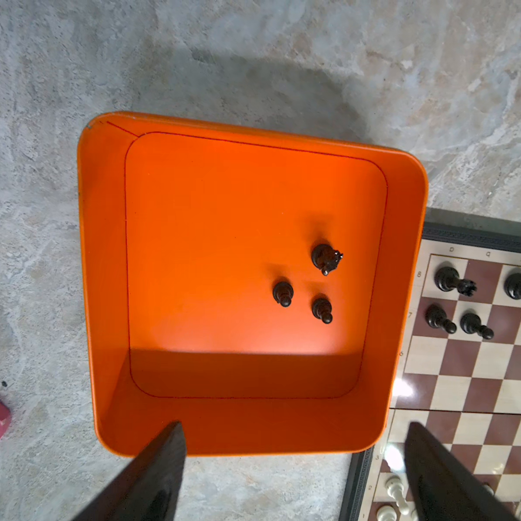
Q1. What two moves in the plane normal to the approach direction would put the TCP in line with the orange tray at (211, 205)? (in mm) Leave out the unit. Positive means right and up.
A1. (-55, +32)

Q2. Please report the distance between the fingertips and the black pawn at (472, 324). (in mm) Leave out the unit.
A2. 195

Q3. how far do the fingers have to go forward to get to the orange tray
(in mm) Leave out the unit.
A3. 140

